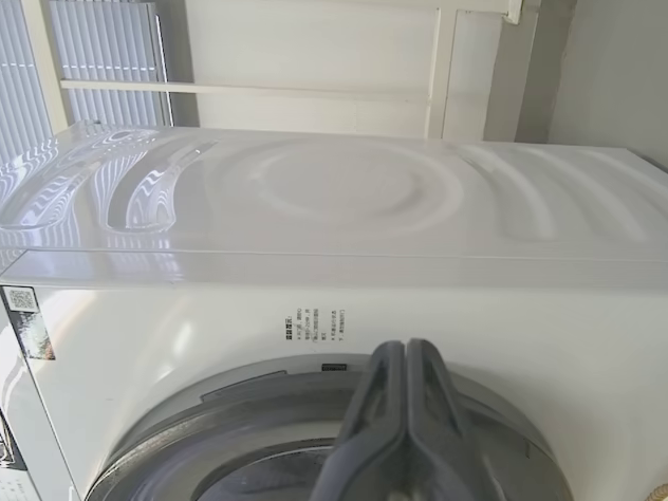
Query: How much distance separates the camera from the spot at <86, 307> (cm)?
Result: 37.3 centimetres
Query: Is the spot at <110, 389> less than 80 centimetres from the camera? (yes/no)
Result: yes
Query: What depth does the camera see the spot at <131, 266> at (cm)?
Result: 38.3 centimetres
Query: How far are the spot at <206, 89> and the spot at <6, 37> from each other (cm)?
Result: 44.4 centimetres
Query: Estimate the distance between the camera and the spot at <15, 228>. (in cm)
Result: 42.9 centimetres
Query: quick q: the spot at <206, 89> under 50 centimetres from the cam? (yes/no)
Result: no
